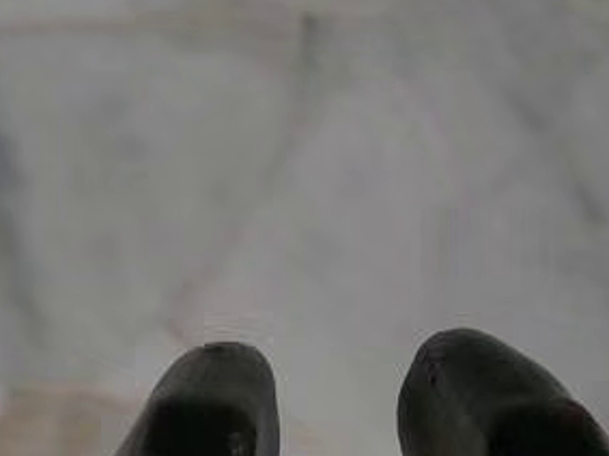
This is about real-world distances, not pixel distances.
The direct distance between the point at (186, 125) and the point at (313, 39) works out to 13 cm.
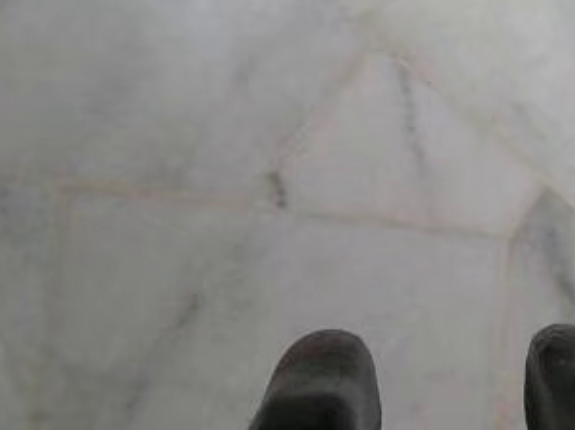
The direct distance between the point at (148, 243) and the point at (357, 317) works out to 20 cm.
